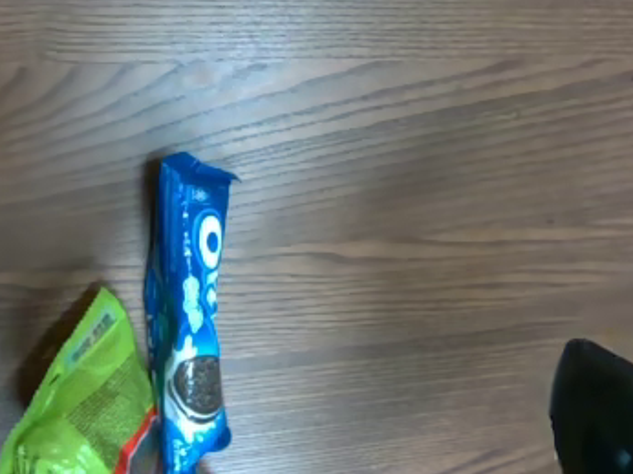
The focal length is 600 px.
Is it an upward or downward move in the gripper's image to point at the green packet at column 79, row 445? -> Down.
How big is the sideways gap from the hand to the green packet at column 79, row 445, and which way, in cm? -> Left 7.8 centimeters.
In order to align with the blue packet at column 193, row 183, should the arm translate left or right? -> Left.
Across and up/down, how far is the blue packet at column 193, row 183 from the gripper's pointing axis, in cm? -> Left 2.4 centimeters; down 8.8 centimeters.
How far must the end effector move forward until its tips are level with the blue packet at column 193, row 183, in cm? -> 22.7 centimeters.
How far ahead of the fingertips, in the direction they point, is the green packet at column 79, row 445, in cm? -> 13.5 centimeters.
